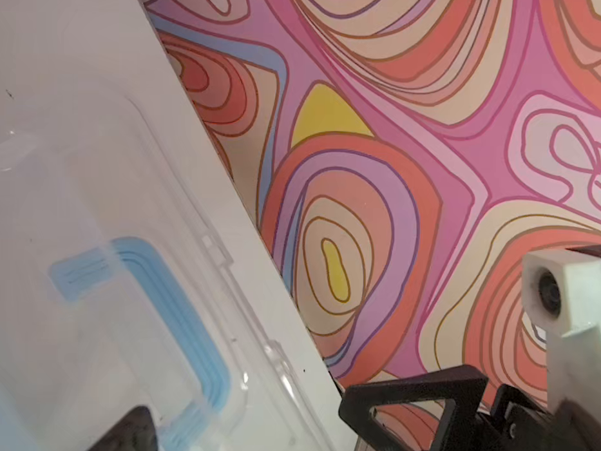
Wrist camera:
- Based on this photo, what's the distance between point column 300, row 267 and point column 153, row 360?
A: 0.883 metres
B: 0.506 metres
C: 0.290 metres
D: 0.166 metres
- C
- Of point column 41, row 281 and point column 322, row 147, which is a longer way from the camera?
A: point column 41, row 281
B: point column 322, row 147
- B
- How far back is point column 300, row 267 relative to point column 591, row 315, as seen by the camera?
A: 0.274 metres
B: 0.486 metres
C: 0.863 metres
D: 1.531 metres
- B
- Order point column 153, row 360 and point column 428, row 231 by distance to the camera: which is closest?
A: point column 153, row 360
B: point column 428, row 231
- A
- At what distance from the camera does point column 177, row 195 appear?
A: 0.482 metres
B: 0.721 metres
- A
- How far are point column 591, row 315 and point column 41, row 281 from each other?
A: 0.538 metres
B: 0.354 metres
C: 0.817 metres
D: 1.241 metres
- B
